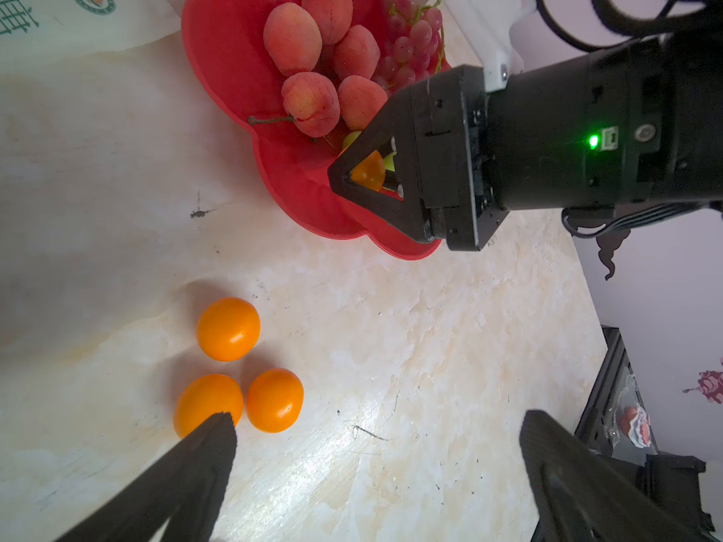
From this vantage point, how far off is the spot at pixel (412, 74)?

0.264 m.

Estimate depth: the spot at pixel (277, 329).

0.210 m.

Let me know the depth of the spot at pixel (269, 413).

0.176 m.

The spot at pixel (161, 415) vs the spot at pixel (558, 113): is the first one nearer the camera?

No.

